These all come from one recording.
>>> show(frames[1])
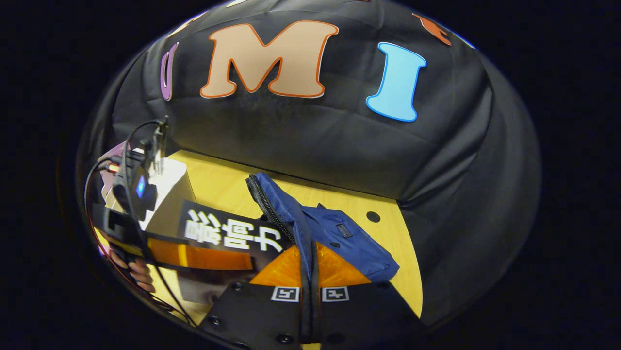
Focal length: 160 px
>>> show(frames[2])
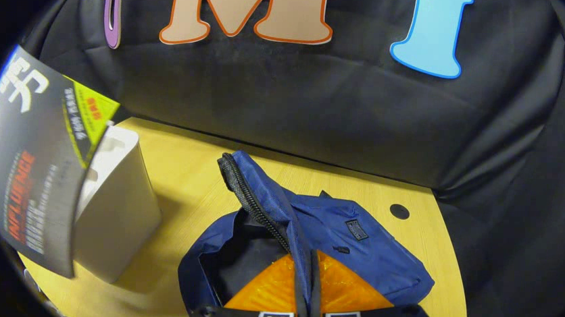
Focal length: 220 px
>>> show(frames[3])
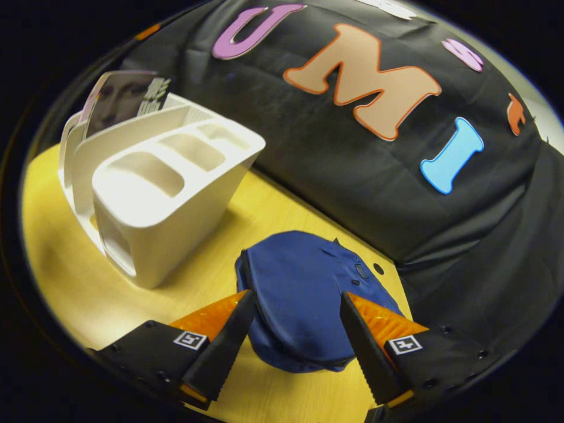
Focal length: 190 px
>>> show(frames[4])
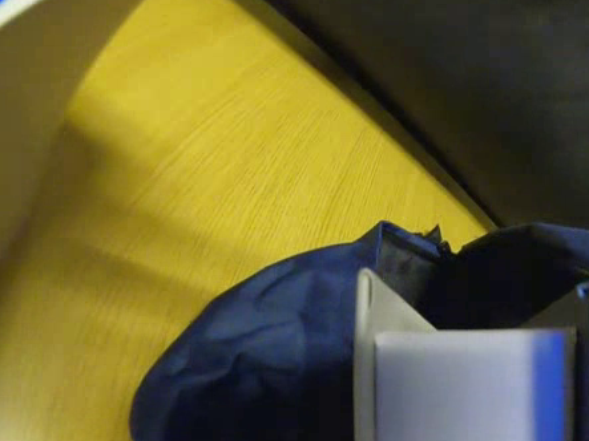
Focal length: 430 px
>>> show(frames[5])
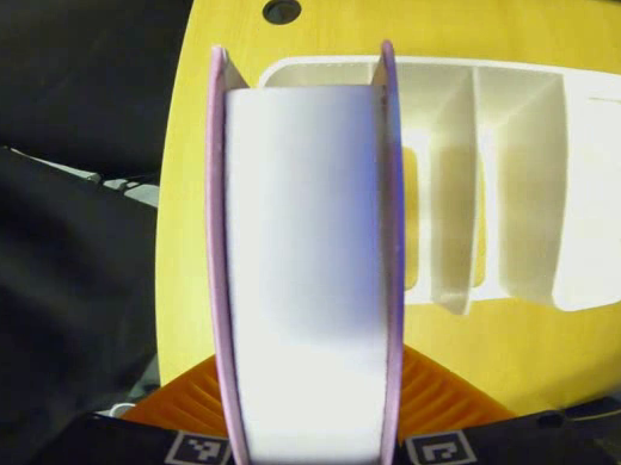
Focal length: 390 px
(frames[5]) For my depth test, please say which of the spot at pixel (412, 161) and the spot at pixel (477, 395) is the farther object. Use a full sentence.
Of the spot at pixel (412, 161) and the spot at pixel (477, 395), the one farther from the camera is the spot at pixel (412, 161).

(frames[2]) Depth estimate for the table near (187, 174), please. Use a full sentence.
The distance between the lens and the table near (187, 174) is 484 mm.

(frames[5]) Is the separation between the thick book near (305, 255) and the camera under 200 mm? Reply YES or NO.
YES

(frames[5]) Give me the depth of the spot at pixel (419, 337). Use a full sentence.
The photo places the spot at pixel (419, 337) at a depth of 460 mm.

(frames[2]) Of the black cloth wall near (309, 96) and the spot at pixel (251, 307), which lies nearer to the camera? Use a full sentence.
Looking at the black cloth wall near (309, 96) and the spot at pixel (251, 307), what sits nearer the lens is the spot at pixel (251, 307).

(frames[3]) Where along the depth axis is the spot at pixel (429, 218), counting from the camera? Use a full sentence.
Looking through the camera, the spot at pixel (429, 218) is about 508 mm away.

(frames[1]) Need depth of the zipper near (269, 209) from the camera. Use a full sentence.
The zipper near (269, 209) has a depth from the camera of 152 mm.

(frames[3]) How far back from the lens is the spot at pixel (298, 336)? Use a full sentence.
The spot at pixel (298, 336) is at a depth of 175 mm.

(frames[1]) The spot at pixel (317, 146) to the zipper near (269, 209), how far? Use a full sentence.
Between the spot at pixel (317, 146) and the zipper near (269, 209), the distance is 357 mm.

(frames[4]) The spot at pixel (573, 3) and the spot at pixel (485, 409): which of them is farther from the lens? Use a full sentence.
Checking the spot at pixel (573, 3) against the spot at pixel (485, 409), the farther from the camera turns out to be the spot at pixel (573, 3).

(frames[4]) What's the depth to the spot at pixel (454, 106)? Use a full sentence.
The spot at pixel (454, 106) is at a depth of 388 mm.

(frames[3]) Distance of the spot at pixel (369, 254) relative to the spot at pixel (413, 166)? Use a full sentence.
The vector from the spot at pixel (413, 166) to the spot at pixel (369, 254) has a length of 371 mm.

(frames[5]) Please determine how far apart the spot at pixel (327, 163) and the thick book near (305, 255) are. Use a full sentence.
Measured in 3D, the distance from the spot at pixel (327, 163) to the thick book near (305, 255) is 24 mm.

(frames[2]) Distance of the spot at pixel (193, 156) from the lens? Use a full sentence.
Relative to the camera, the spot at pixel (193, 156) sits at a depth of 548 mm.

